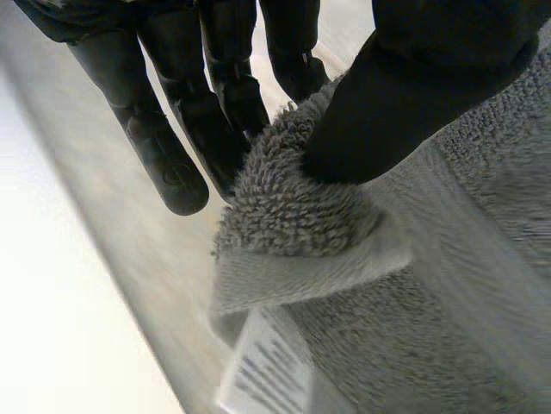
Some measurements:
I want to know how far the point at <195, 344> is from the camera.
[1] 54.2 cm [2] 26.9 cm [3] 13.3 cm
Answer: [1] 54.2 cm
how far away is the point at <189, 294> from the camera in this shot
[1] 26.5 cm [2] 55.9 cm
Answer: [2] 55.9 cm
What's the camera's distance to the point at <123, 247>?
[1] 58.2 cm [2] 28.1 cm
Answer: [1] 58.2 cm
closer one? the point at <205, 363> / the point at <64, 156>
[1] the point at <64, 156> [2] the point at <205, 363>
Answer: [2] the point at <205, 363>
